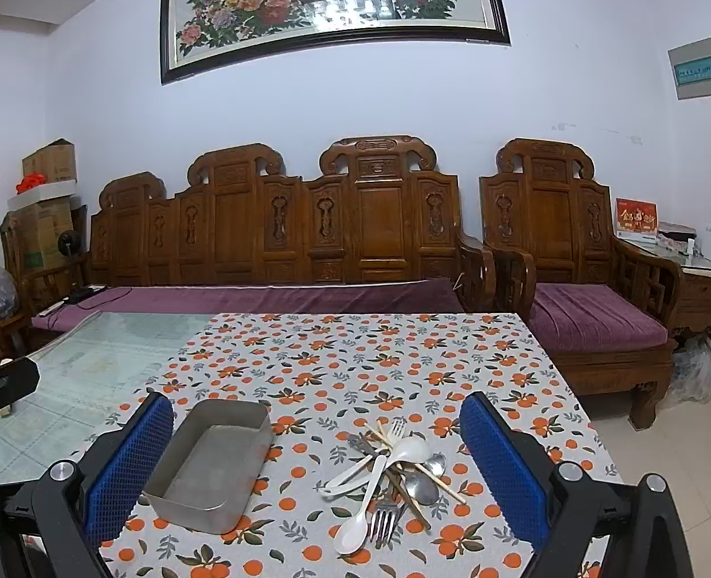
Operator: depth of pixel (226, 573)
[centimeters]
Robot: 26.5 centimeters
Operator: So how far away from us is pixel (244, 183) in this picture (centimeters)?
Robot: 159.2 centimeters
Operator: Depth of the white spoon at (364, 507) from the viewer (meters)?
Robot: 0.359 meters
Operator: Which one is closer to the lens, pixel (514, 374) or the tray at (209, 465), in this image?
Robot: the tray at (209, 465)
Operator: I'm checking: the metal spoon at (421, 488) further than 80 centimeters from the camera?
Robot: no
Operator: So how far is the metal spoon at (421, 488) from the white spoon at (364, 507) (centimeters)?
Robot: 7.8 centimeters
